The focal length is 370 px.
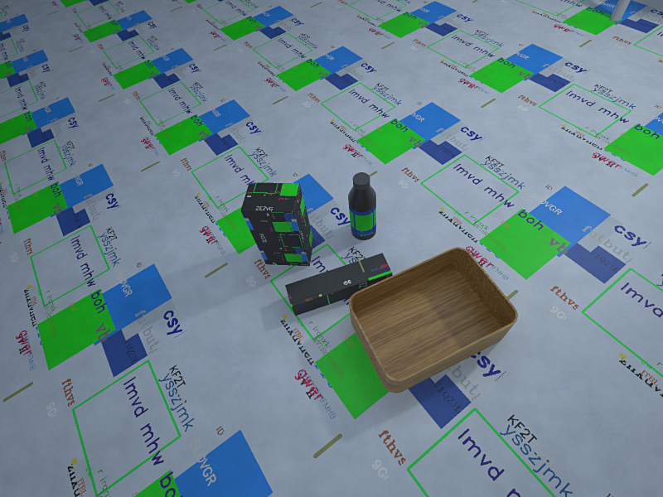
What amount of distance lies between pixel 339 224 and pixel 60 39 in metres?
1.40

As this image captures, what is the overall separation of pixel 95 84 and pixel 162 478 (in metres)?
1.19

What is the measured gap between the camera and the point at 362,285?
672mm

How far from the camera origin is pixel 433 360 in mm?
614

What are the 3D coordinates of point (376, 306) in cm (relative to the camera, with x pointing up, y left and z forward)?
(-10.5, -8.2, 67.7)

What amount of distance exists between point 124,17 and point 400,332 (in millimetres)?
1600

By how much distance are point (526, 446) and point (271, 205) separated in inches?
20.58

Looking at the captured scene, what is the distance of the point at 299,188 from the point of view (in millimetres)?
633

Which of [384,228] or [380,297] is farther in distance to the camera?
[384,228]

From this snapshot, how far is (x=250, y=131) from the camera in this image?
3.255ft

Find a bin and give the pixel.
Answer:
(429,318)

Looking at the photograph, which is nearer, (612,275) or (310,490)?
(310,490)

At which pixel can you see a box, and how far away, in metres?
[278,223], 0.631 metres

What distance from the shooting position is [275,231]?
2.141 feet

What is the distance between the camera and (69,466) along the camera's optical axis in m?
0.58

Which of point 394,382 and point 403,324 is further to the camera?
point 403,324

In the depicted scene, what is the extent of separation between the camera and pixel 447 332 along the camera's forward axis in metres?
0.64

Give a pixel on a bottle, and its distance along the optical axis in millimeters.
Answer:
[362,207], 677 millimeters

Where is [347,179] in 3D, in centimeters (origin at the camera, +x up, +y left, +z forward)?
(15.9, -3.7, 86.2)

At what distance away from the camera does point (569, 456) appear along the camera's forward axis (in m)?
0.53
